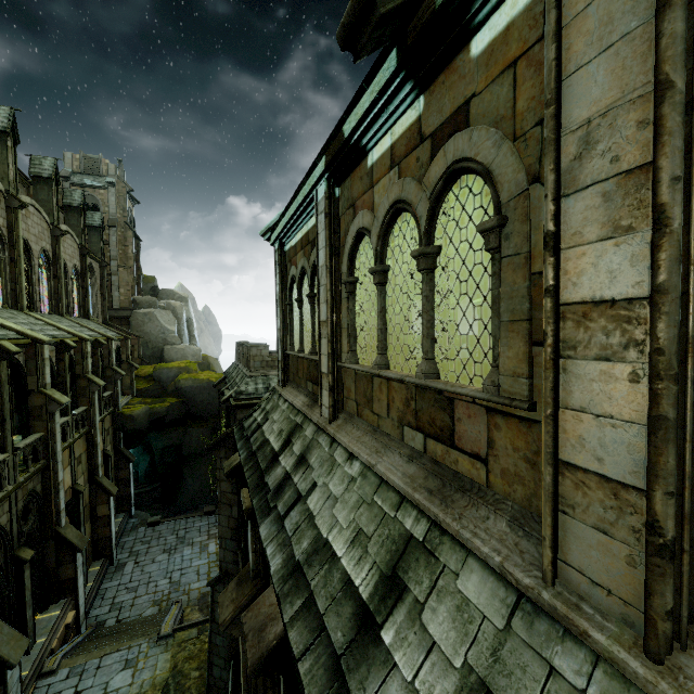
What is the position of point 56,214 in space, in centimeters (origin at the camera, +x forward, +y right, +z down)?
(2542, -2125, -973)

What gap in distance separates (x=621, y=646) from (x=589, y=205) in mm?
2099

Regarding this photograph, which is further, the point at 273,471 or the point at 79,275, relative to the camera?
the point at 79,275

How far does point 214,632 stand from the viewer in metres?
10.8

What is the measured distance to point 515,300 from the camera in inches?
91.8

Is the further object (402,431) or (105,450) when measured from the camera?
(105,450)

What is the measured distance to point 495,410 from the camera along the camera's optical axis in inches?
101

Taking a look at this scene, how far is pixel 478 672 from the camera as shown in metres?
1.99

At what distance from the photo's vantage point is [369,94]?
12.2 feet

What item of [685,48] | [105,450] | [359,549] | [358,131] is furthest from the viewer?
[105,450]

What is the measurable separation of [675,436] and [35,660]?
20.6 meters

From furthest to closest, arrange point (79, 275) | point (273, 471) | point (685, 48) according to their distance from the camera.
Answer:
point (79, 275), point (273, 471), point (685, 48)

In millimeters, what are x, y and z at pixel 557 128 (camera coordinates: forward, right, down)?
(1856, 1128, -1169)

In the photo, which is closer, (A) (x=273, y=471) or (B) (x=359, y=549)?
(B) (x=359, y=549)

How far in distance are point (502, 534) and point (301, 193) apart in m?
6.01

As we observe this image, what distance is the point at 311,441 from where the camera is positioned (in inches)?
223

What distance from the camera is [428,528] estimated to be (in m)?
2.84

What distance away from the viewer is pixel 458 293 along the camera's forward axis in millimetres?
11336

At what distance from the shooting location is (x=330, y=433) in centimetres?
531

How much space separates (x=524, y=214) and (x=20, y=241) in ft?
87.9

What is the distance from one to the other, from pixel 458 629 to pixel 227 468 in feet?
22.2

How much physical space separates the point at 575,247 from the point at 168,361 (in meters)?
43.4

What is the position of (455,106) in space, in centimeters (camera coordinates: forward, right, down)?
(284, 89, -196)
